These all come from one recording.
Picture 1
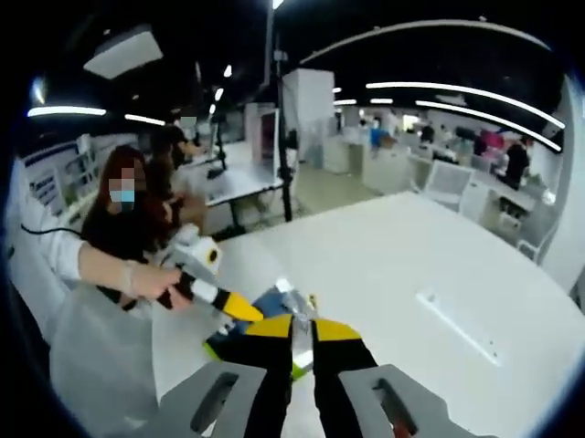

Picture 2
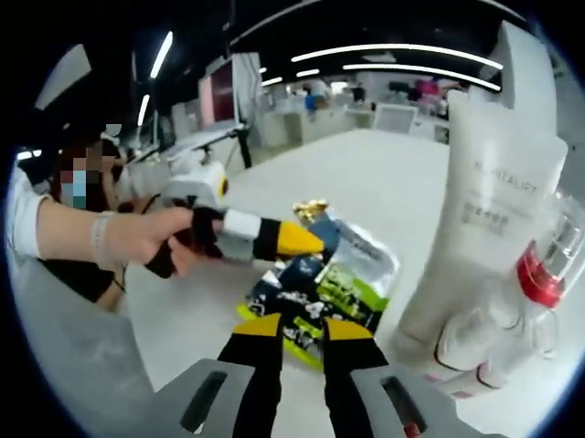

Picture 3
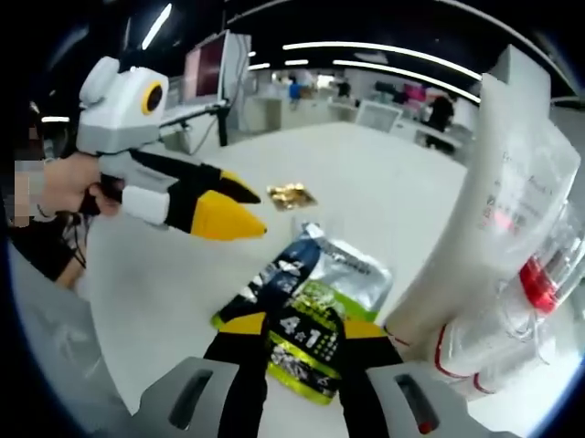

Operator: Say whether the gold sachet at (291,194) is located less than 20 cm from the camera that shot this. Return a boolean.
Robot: false
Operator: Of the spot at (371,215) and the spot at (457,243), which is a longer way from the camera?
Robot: spot at (371,215)
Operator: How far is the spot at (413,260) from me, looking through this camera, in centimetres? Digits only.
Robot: 21.3
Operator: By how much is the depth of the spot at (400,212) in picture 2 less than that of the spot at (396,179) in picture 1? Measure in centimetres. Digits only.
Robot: 219.7
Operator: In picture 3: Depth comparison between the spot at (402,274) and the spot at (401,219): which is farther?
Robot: spot at (401,219)
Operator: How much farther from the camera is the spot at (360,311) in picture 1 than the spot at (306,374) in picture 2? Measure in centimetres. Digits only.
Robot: 22.7
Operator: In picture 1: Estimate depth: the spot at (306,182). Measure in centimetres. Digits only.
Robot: 337.3
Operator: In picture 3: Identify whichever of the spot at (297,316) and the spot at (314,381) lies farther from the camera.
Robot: spot at (297,316)
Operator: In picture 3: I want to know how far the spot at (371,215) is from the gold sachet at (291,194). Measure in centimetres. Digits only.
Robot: 13.0
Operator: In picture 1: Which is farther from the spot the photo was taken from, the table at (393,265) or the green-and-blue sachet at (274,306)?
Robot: table
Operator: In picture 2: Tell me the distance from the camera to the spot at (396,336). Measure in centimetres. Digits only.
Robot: 14.4
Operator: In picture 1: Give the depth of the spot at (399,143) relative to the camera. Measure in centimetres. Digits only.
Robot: 265.6
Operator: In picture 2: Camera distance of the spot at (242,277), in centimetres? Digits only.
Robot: 22.9
